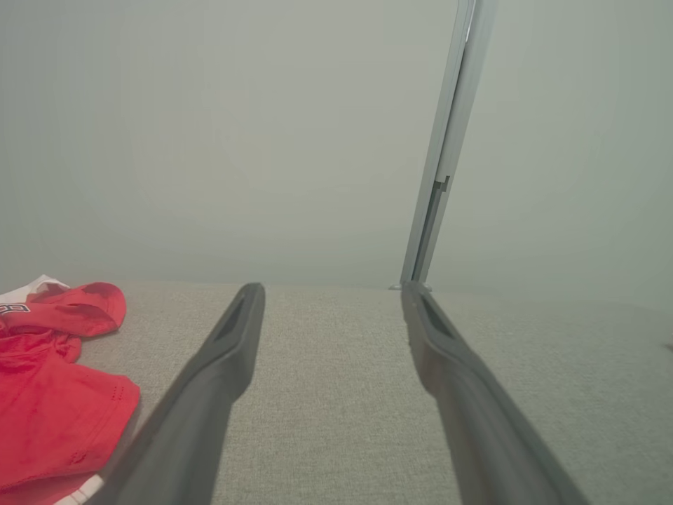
Checking the spot at pixel [638, 408] against the spot at pixel [184, 184], the one with less depth is the spot at pixel [638, 408].
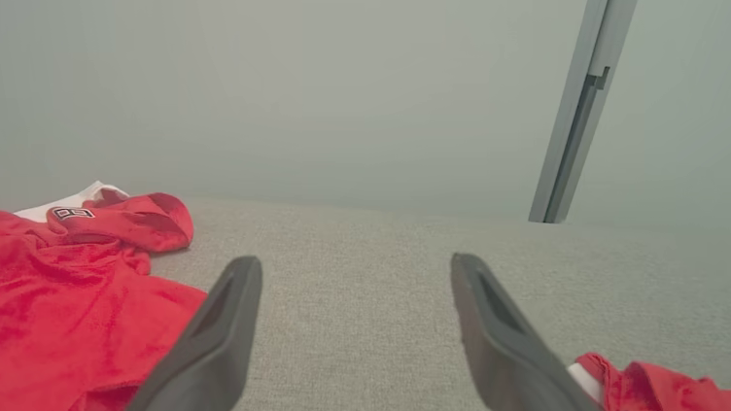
Checking the spot at pixel [202, 211] against the spot at pixel [137, 157], the one with less depth is the spot at pixel [202, 211].
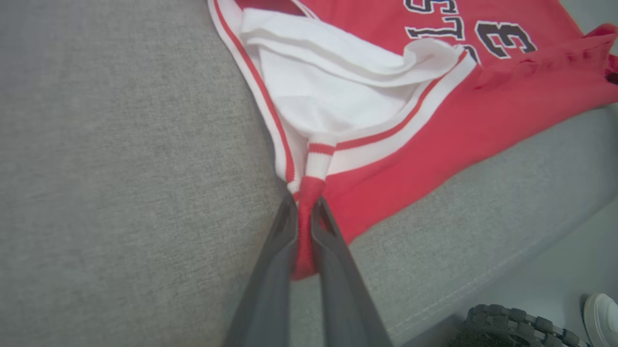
Checking the spot at pixel [548, 241] against the spot at pixel [151, 231], the one with less depth is the spot at pixel [151, 231].
